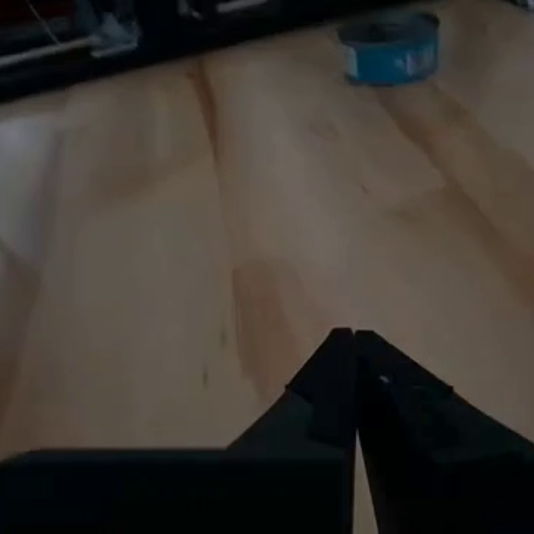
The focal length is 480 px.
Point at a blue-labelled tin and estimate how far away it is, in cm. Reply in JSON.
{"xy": [389, 48], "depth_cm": 38.2}
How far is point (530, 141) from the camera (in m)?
0.305
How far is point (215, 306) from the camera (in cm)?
23.9
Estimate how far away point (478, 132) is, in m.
0.322
